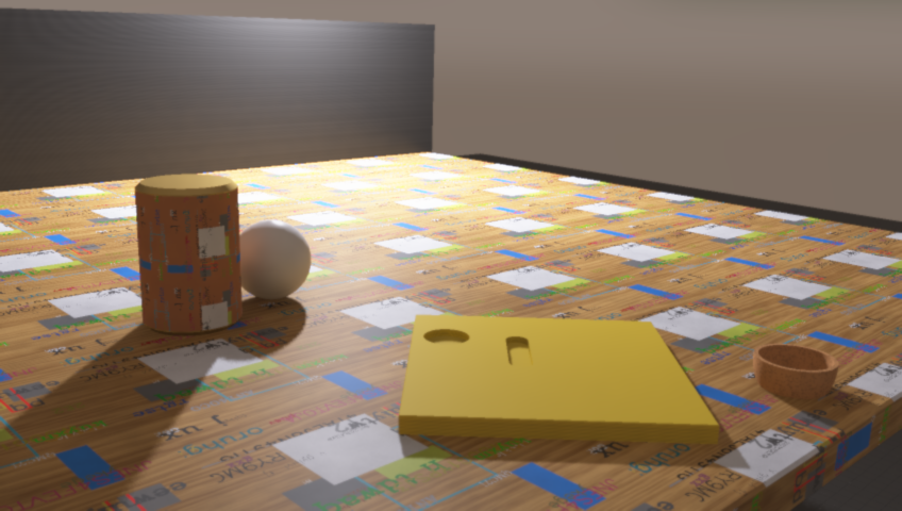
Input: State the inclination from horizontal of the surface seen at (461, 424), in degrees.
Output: 90°.
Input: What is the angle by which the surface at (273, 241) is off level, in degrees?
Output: 49°.
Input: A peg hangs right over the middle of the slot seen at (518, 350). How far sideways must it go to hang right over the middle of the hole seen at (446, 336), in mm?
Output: 56 millimeters.
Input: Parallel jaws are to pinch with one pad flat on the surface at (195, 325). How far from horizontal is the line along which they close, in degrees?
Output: 0°.
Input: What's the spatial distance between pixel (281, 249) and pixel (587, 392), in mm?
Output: 294 millimeters.
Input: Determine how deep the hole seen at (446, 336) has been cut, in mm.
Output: 5 millimeters.
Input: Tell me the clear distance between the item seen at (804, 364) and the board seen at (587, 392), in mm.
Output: 49 millimeters.
